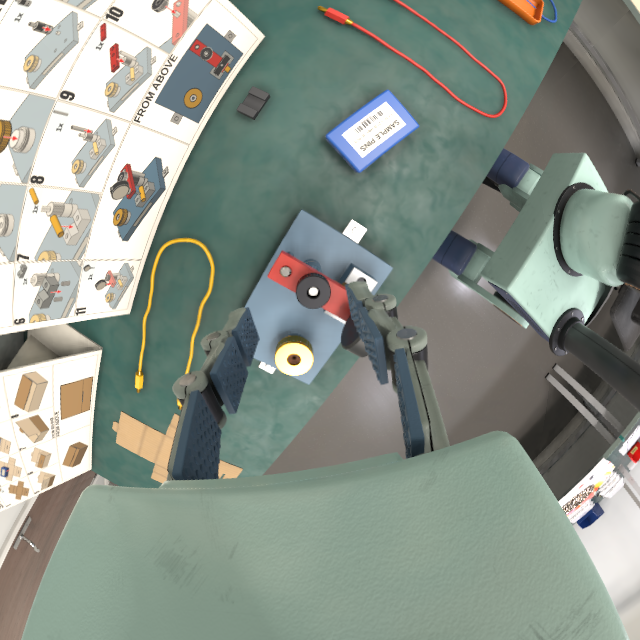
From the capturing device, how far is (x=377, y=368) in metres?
0.12

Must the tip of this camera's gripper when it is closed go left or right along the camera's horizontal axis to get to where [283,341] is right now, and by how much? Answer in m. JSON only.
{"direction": "left", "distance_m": 0.033}

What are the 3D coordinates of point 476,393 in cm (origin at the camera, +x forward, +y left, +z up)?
(152.5, -91.3, -42.9)

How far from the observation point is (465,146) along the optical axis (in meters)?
0.31

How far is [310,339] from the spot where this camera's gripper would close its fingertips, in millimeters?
219

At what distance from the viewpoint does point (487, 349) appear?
140.4 cm

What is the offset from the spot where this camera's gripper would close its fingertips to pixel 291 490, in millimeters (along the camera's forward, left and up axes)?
(-127, -7, -24)

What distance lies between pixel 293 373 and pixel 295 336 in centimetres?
4.7

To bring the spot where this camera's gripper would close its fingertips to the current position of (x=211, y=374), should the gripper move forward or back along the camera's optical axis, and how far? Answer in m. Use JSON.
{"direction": "back", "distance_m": 0.051}

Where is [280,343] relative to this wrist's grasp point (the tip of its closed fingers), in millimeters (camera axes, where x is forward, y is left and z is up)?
(191, 37, -25)

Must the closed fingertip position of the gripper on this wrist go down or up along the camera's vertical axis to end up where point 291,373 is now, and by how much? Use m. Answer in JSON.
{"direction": "down", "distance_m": 0.063}

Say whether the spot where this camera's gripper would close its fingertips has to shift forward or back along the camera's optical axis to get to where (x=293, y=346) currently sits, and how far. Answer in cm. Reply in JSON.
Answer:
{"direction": "forward", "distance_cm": 18.1}

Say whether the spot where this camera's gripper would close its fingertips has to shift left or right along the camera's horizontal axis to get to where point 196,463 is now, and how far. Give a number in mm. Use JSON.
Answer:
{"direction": "left", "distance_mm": 28}

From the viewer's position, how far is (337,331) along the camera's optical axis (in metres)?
0.39

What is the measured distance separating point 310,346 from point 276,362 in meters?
0.05

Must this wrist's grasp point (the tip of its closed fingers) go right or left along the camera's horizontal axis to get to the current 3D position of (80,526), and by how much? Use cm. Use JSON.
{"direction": "left", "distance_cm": 3.7}

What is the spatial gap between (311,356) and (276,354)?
4.3cm

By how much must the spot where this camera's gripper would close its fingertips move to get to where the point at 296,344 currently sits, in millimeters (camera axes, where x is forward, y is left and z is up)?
(180, 17, -25)

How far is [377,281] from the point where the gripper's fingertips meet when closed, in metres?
0.21

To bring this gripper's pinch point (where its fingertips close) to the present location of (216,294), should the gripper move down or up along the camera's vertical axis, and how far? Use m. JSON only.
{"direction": "up", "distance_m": 0.038}
